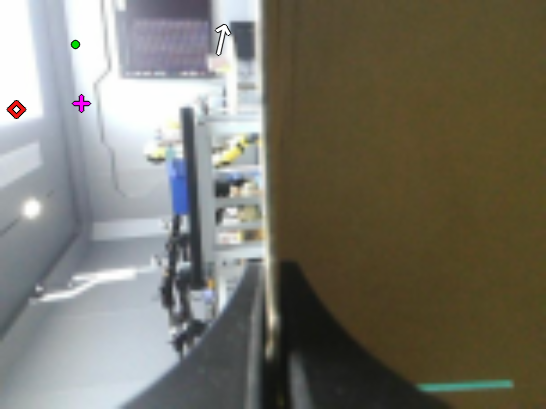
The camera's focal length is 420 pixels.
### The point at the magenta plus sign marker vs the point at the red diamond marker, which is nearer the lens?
the point at the red diamond marker

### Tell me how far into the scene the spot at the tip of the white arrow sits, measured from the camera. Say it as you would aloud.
four hundred seventy-nine centimetres

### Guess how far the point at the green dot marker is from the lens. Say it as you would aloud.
four hundred sixty-six centimetres

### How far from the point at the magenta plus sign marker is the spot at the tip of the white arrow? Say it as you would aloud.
one hundred eighty-five centimetres

